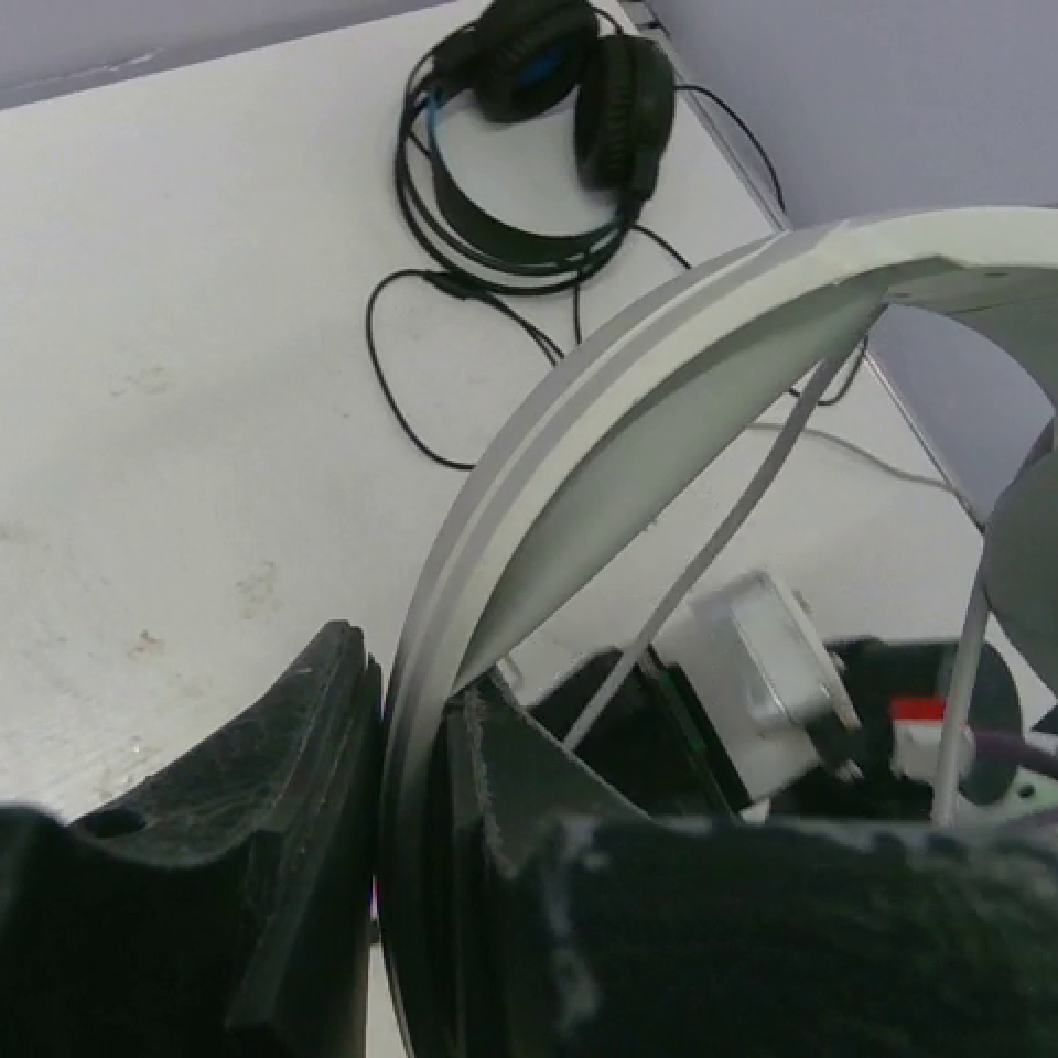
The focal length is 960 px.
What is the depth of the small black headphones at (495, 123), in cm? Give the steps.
Real span ≈ 18.3 cm
Edge pixels: (413, 74), (639, 210)
Span in the image = √((639 − 413)² + (210 − 74)²) = 264 px
Distance = focal length × real span ÷ span in the image = 960 × 18.3 ÷ 264 = 66.5 cm
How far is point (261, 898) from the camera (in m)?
0.062
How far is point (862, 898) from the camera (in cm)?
3.2
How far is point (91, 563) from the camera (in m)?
0.529
